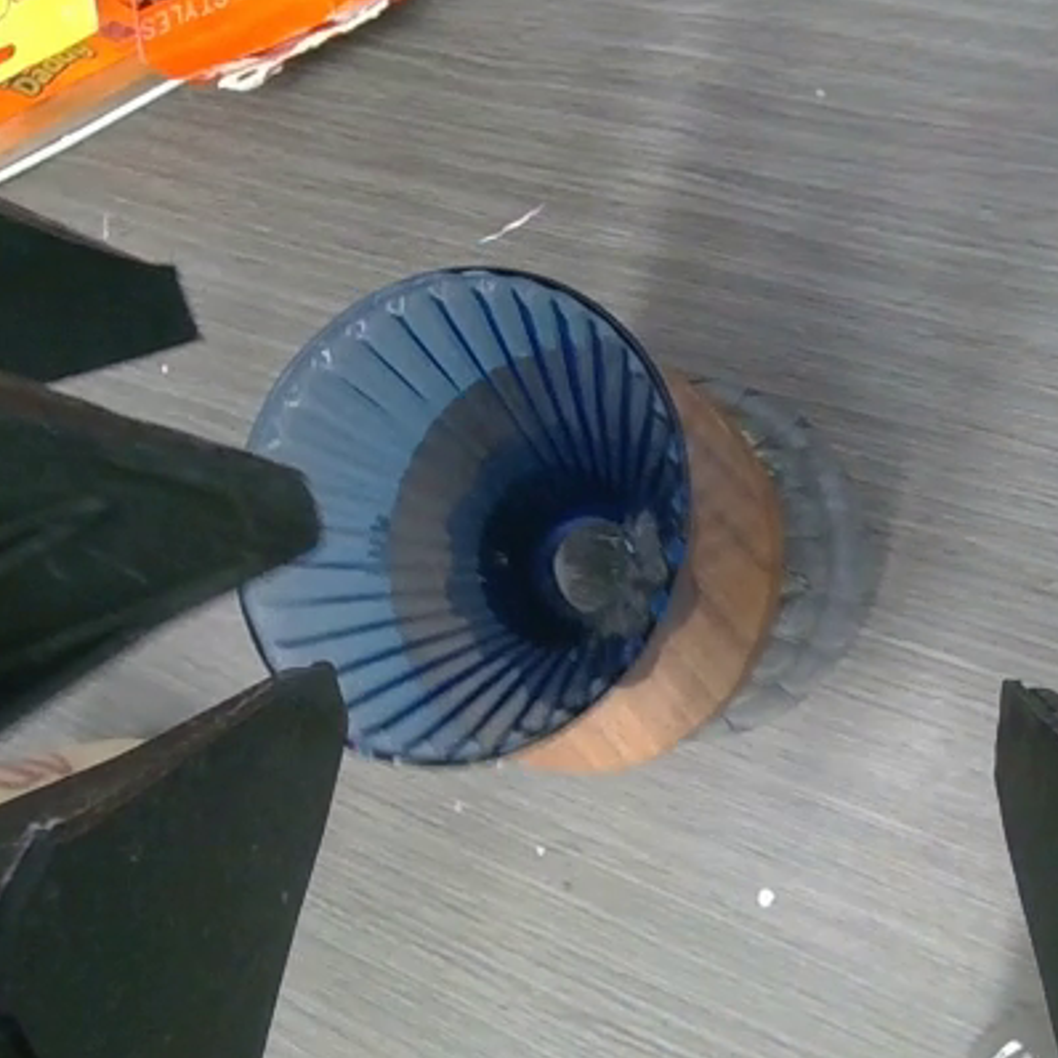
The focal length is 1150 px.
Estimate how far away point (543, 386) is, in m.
0.24
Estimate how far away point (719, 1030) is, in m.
0.37
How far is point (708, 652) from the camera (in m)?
0.26
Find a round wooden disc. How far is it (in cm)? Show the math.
Pixel: (713, 634)
Opposite edges: (614, 769), (746, 441)
Span in the image = √((746 − 614)² + (769 − 441)²) = 354 px
Actual span ≈ 8.1 cm
Distance from the camera = focal length × actual span / span in the image = 1150 × 8.1 / 354 = 26.3 cm
